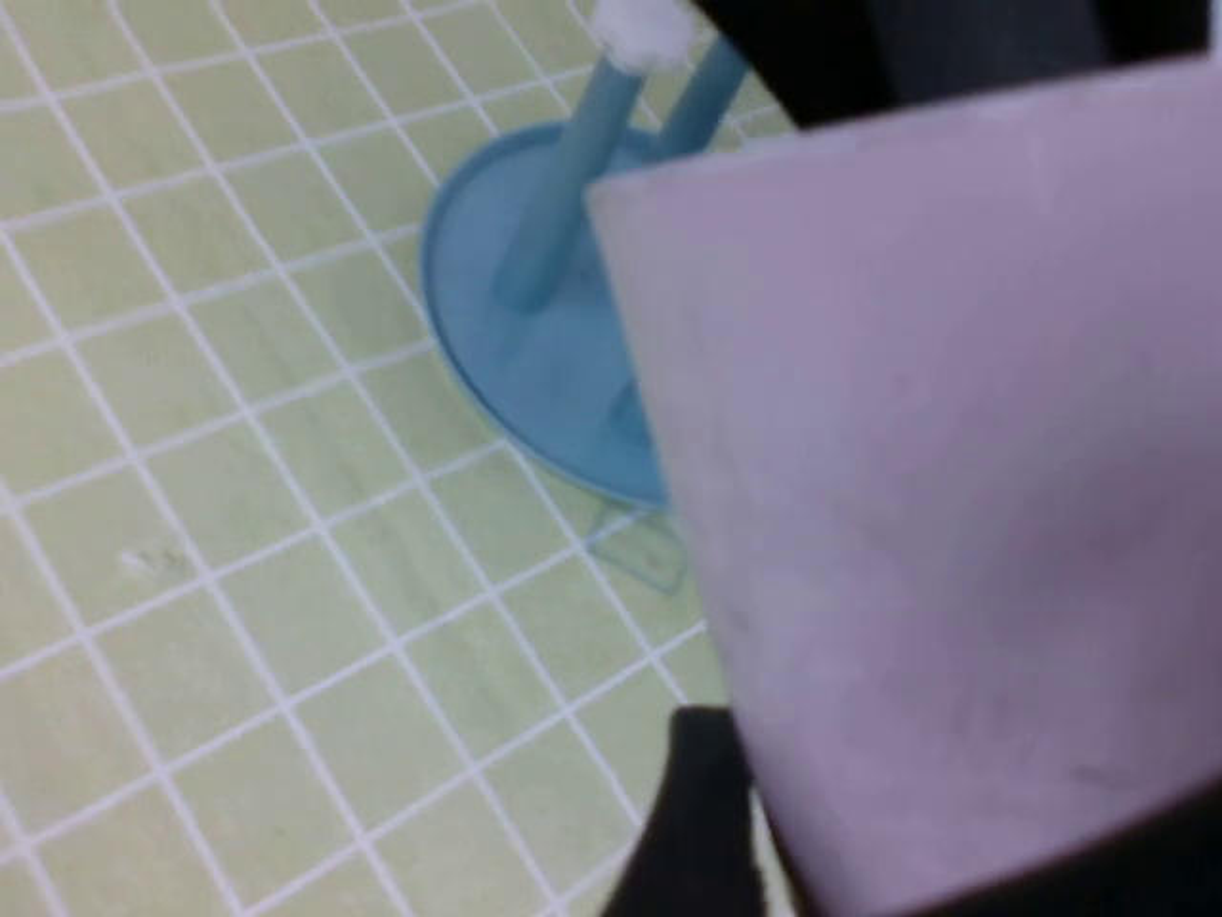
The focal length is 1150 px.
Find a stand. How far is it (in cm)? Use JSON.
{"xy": [518, 363], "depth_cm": 46.3}
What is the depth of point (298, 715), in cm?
37.1
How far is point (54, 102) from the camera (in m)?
0.447
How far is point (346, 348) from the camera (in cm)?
44.0
